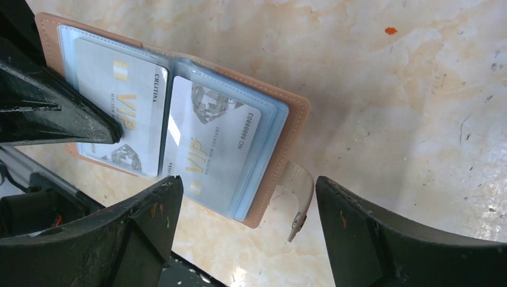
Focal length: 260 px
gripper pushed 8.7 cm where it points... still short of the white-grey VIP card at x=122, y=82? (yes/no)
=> No.
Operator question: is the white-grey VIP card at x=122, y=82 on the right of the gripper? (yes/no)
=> No.
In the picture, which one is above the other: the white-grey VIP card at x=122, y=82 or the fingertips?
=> The white-grey VIP card at x=122, y=82.
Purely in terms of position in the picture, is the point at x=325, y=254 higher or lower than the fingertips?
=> Lower.
